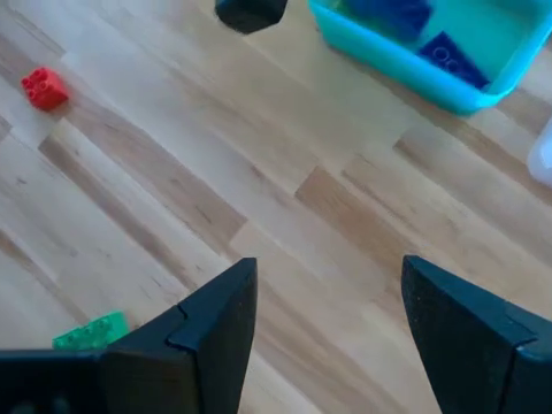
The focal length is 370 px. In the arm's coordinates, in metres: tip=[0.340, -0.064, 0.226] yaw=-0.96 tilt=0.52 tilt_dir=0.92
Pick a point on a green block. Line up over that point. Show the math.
Green block: at (108, 328)
Where the gripper would land: (356, 262)
Gap right in the image ≈ -0.227 m
Gap up in the image ≈ -0.061 m
Image right, in the arm's axes = (cos(yaw), sin(yaw)) = (cos(-0.96), sin(-0.96)) = (0.574, -0.819)
Image up, in the arm's axes = (-sin(yaw), cos(yaw)) = (0.819, 0.574)
Move = gap right · image right + gap up · image up = -0.227 · (0.574, -0.819) + (-0.061) · (0.819, 0.574) = (-0.180, 0.151) m
Goal = tip + move = (0.340, -0.064) + (-0.180, 0.151) = (0.160, 0.087) m
Distance to move = √((-0.180)² + 0.151²) = 0.235 m
Lined up before the move (within 0.02 m)? 0.235 ≥ 0.02, so no
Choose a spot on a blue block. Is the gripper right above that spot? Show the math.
Blue block: at (441, 51)
Where the gripper would land: (356, 262)
Gap right in the image ≈ 0.080 m
Gap up in the image ≈ 0.186 m
Image right, in the arm's axes = (cos(yaw), sin(yaw)) = (cos(-0.96), sin(-0.96)) = (0.574, -0.819)
Image up, in the arm's axes = (-sin(yaw), cos(yaw)) = (0.819, 0.574)
Move = gap right · image right + gap up · image up = 0.080 · (0.574, -0.819) + 0.186 · (0.819, 0.574) = (0.198, 0.041) m
Goal = tip + move = (0.340, -0.064) + (0.198, 0.041) = (0.538, -0.023) m
Distance to move = √(0.198² + 0.041²) = 0.202 m
Lined up (within 0.02 m)? 0.202 ≥ 0.02, so no
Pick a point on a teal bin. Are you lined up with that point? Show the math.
Teal bin: at (499, 29)
Where the gripper would land: (356, 262)
Gap right in the image ≈ 0.139 m
Gap up in the image ≈ 0.218 m
Image right, in the arm's axes = (cos(yaw), sin(yaw)) = (cos(-0.96), sin(-0.96)) = (0.574, -0.819)
Image up, in the arm's axes = (-sin(yaw), cos(yaw)) = (0.819, 0.574)
Move = gap right · image right + gap up · image up = 0.139 · (0.574, -0.819) + 0.218 · (0.819, 0.574) = (0.258, 0.011) m
Goal = tip + move = (0.340, -0.064) + (0.258, 0.011) = (0.598, -0.053) m
Distance to move = √(0.258² + 0.011²) = 0.258 m
Lined up (within 0.02 m)? 0.258 ≥ 0.02, so no
